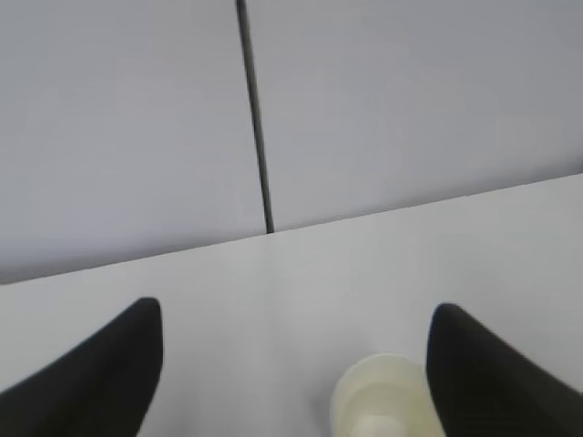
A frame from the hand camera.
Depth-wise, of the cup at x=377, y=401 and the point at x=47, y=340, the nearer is the cup at x=377, y=401.
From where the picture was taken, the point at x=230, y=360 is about 0.372 metres away.
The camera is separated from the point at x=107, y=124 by 0.373 metres.
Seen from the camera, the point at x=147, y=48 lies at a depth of 0.338 metres.
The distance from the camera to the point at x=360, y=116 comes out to 0.416 metres.
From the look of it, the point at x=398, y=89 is 0.407 metres from the camera.
